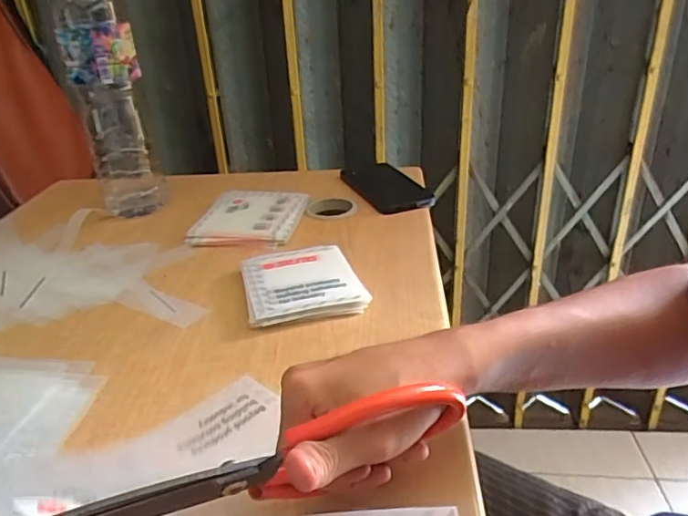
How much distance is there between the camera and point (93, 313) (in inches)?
19.97

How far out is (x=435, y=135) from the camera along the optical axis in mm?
1114

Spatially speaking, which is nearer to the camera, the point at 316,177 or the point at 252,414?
the point at 252,414

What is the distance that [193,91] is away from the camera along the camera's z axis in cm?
111.4

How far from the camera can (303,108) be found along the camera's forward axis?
3.444ft

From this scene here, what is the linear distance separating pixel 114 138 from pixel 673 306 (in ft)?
2.03

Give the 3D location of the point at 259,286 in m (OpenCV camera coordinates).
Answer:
(-0.079, 0.027, 0.505)

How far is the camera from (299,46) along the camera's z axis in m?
1.02

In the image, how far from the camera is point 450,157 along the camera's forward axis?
1.13 metres

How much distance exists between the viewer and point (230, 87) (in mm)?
1062

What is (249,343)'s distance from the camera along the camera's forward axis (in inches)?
17.89

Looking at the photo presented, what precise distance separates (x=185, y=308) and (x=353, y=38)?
0.81 metres

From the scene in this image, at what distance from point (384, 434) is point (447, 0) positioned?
2.959 feet

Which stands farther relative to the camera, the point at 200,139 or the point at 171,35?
the point at 200,139

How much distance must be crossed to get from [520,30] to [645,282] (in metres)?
0.78

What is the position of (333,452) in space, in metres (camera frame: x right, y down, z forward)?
(-0.005, 0.085, 0.239)

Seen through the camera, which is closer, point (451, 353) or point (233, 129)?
point (451, 353)

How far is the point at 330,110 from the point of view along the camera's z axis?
3.586 ft

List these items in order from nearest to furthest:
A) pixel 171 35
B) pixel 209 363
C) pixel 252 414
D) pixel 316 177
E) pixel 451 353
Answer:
pixel 451 353 < pixel 252 414 < pixel 209 363 < pixel 316 177 < pixel 171 35

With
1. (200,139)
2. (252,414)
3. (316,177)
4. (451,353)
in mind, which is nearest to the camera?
(451,353)

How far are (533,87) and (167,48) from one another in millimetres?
703

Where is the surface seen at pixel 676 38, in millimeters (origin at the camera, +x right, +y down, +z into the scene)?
(587, -388, 1004)

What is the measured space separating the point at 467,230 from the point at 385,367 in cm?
92.5
